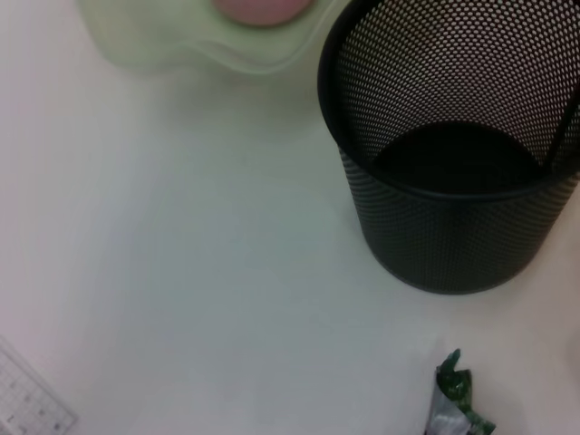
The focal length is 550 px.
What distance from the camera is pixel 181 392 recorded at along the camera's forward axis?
0.778ft

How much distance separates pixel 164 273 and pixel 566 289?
0.572 feet

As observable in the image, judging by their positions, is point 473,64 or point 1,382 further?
point 1,382

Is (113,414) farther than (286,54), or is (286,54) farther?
(286,54)

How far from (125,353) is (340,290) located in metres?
0.101

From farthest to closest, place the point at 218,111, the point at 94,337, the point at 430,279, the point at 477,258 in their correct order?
the point at 218,111
the point at 94,337
the point at 430,279
the point at 477,258

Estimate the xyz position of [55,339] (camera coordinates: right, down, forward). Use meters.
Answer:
(-0.112, 0.056, 0.259)

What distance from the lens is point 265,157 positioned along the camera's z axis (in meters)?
0.272

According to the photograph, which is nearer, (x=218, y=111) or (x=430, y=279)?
(x=430, y=279)

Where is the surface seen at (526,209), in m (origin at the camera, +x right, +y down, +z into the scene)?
(0.064, -0.003, 0.153)

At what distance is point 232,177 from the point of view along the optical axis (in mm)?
272

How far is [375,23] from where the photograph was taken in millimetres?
183

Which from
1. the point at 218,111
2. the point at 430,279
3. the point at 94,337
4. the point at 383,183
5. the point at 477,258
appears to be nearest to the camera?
the point at 383,183

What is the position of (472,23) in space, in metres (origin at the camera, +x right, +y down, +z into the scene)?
(0.063, -0.070, 0.199)

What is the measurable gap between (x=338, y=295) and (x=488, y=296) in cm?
6.2

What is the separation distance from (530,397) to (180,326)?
0.147 meters

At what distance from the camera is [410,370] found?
22.1cm

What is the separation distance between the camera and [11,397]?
25.2cm

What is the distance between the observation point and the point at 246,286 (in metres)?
0.249

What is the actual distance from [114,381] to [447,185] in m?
0.171

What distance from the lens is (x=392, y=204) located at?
15.7 centimetres

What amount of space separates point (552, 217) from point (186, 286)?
0.157 m

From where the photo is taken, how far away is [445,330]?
0.734 feet
